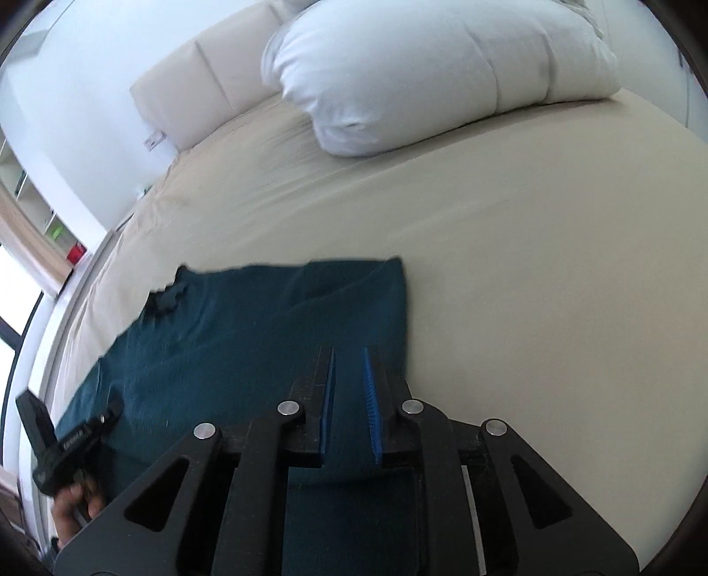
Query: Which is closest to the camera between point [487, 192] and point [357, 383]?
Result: point [357, 383]
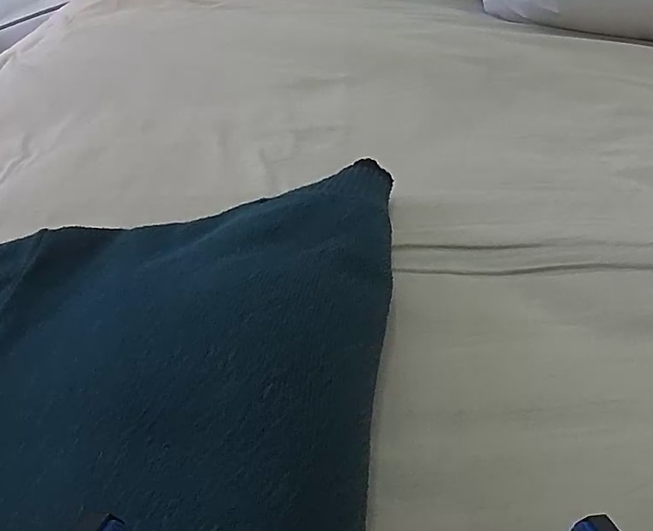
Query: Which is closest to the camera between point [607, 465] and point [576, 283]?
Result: point [607, 465]
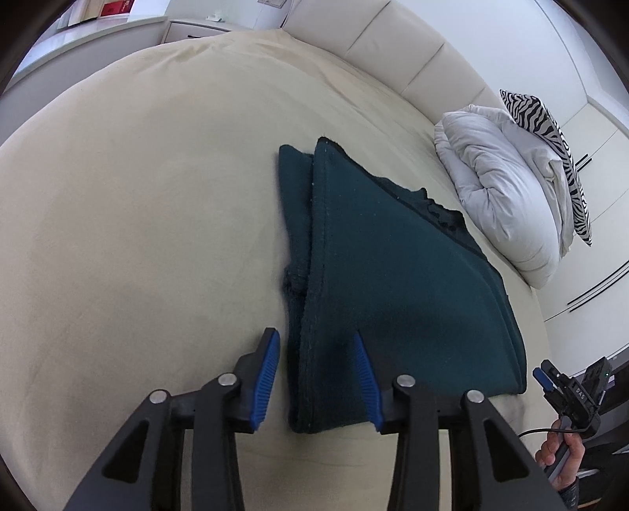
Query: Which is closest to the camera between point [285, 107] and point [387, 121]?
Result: point [285, 107]
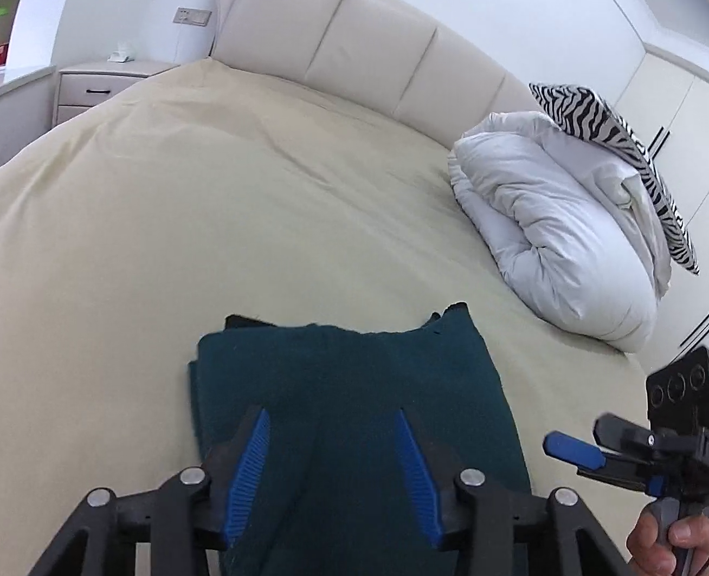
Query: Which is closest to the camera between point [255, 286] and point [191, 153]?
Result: point [255, 286]
